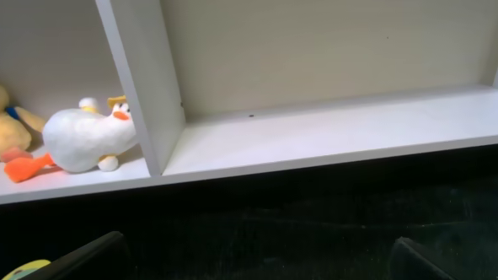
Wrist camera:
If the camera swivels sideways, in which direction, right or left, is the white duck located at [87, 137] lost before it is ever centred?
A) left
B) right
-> B
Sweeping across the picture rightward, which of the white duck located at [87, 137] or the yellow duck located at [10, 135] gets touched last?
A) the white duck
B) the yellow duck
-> A
